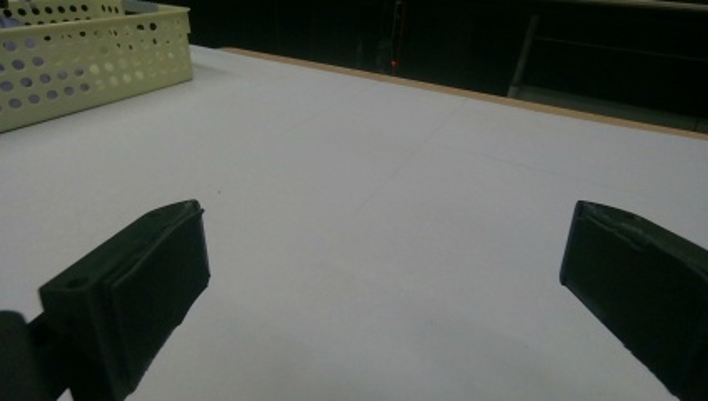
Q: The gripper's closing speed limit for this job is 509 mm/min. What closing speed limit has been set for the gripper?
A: The gripper's closing speed limit is 509 mm/min.
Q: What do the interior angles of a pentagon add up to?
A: The interior angles of a pentagon add up to 540 degrees.
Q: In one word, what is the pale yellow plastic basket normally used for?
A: Storage
Q: Relative to the point at x=306, y=176, how far back does the point at x=528, y=54 sit (cm)?
A: 119.6 cm.
Q: Would you say the basket at x=92, y=57 or the point at x=77, y=311 is farther from the camera?
A: The basket at x=92, y=57.
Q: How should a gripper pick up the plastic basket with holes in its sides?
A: Grip the rim gently and keep it level.
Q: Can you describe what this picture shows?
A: Two dark gripper fingers are held open over a mostly empty white tabletop, with part of a pale yellow plastic basket with round holes at the upper left.
Q: is the point at x=404, y=29 more distant from the lens than the point at x=171, y=77
A: Yes.
